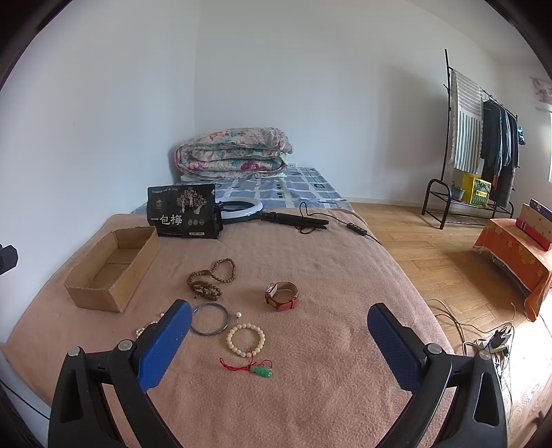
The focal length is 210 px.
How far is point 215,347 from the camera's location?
10.92 inches

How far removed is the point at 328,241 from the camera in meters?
0.568

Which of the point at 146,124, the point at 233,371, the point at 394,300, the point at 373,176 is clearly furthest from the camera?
the point at 373,176

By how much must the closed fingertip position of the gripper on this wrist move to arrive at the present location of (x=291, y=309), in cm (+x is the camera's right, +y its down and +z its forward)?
(2.2, 8.3, 22.2)

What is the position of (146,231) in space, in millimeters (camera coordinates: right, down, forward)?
(-353, -22, 496)

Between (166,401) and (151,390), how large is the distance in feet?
0.093

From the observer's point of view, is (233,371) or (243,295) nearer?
(233,371)

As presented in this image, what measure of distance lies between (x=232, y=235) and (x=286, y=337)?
36.1cm

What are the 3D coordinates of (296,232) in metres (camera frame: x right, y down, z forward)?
(0.054, -0.021, 0.610)

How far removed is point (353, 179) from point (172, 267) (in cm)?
173.2

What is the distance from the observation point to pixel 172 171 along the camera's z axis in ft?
4.072

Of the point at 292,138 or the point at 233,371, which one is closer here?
the point at 233,371

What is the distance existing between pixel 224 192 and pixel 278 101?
1024mm

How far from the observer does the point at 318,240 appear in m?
0.572

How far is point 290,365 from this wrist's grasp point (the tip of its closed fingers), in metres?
0.189

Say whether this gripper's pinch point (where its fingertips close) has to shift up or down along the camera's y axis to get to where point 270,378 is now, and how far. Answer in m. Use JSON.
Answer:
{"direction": "down", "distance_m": 0.147}

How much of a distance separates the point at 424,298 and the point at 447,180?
145.9cm

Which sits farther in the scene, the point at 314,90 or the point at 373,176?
the point at 373,176

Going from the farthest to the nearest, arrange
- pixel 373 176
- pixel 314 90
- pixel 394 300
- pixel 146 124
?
pixel 373 176, pixel 314 90, pixel 146 124, pixel 394 300

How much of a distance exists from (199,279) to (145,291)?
125 millimetres

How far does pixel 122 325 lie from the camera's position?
284 mm

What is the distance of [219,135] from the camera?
3.796 feet

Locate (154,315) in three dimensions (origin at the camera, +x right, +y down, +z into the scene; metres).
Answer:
(-0.222, 0.137, 0.317)

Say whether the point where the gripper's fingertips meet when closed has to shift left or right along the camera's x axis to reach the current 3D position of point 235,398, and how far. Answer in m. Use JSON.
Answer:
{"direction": "left", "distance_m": 0.054}

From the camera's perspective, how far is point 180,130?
126.8 centimetres

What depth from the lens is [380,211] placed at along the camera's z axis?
5.638ft

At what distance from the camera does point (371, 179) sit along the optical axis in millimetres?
1771
